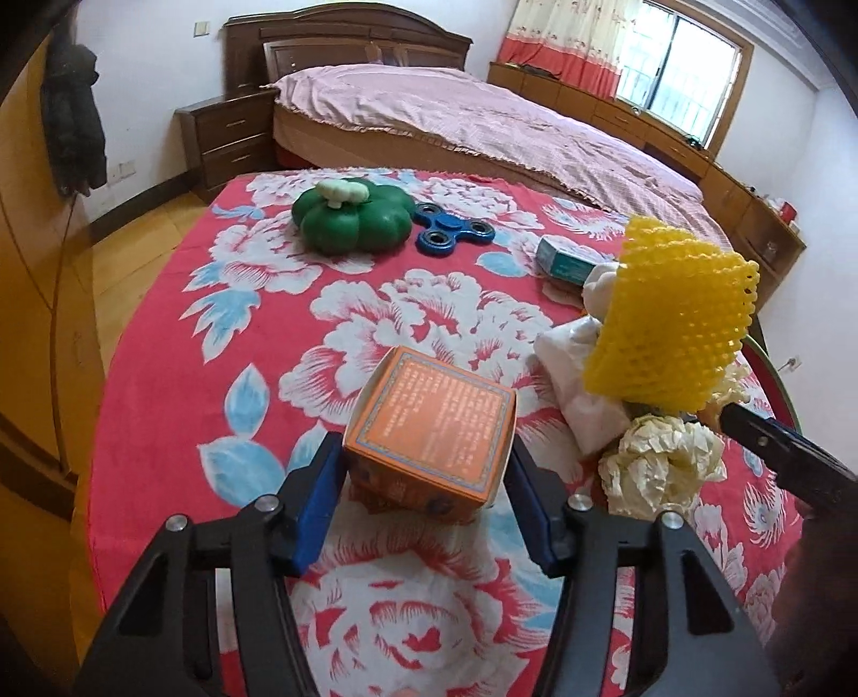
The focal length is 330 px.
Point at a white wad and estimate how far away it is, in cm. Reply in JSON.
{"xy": [574, 369], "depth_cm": 15.3}
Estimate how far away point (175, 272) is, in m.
0.185
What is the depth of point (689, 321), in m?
0.102
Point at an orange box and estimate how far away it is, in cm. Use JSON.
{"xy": [431, 423], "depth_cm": 10.0}
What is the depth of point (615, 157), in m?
1.049
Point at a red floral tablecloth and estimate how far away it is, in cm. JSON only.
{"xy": [257, 333], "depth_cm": 16.5}
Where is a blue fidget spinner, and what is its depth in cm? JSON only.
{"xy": [456, 232], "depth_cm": 24.6}
